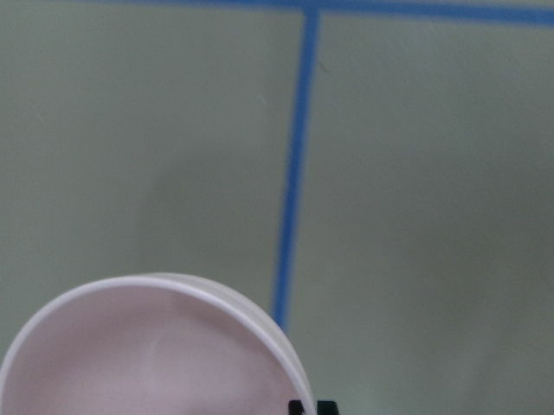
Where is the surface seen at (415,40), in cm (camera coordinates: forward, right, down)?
(26.7, 9.3, -11.1)

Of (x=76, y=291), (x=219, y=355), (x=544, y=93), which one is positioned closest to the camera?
(x=76, y=291)

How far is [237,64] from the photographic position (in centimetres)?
29.1

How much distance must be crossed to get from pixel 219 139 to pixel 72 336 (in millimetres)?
169

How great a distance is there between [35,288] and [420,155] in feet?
1.065

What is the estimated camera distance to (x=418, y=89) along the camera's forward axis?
269 mm

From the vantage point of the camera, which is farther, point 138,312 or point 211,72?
point 211,72

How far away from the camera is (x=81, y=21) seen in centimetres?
31.1

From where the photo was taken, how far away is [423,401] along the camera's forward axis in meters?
0.281

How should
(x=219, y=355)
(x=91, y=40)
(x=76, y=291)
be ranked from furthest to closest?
(x=91, y=40)
(x=219, y=355)
(x=76, y=291)

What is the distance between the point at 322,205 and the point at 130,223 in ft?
0.497

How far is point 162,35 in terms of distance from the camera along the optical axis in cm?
30.0

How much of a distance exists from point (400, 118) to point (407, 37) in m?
0.054

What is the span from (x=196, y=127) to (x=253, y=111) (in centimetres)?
4.5

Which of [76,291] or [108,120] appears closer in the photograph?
[76,291]

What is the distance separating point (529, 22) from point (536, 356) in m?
0.219

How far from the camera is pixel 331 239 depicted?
11.27 inches

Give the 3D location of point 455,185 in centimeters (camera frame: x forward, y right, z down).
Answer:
(26.8, 12.0, -1.4)

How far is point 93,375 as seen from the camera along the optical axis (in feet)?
0.611

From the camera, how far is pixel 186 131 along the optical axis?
0.301 metres

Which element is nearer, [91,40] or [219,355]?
[219,355]

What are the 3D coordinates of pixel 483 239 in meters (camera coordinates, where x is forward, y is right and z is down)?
(0.267, 0.138, 0.023)

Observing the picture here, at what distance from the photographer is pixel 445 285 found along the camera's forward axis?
274mm
